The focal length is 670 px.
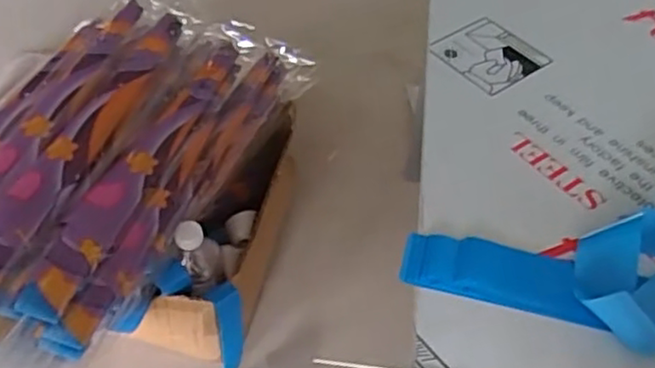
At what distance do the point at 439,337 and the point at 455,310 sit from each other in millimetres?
27

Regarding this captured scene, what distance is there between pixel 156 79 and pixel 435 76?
0.404 metres

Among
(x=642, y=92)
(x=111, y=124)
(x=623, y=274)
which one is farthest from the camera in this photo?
(x=111, y=124)

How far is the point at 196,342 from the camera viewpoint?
2.845ft

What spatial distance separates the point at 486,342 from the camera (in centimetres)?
46.8

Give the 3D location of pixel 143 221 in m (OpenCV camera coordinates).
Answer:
(-0.210, 0.042, 0.766)

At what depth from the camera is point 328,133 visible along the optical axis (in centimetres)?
121.5

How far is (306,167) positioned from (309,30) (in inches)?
14.81

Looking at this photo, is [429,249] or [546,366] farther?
[429,249]

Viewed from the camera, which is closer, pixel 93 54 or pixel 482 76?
pixel 482 76

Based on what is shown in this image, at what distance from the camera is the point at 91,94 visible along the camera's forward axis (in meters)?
0.839

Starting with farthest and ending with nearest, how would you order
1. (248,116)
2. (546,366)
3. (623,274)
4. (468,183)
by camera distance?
(248,116)
(468,183)
(623,274)
(546,366)

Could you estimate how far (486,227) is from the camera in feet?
1.756

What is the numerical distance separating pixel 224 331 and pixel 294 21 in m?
0.763

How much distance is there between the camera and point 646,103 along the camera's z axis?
24.93 inches

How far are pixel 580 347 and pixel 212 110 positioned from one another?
0.584m

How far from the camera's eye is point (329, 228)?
107.5 centimetres

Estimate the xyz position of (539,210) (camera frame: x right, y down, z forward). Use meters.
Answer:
(0.168, 0.020, 0.544)

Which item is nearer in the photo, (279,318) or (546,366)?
(546,366)

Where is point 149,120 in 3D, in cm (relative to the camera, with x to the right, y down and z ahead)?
(-22.5, -8.1, 83.8)

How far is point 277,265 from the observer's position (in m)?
1.028

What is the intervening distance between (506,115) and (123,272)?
1.369ft

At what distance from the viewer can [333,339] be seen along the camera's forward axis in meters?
0.951
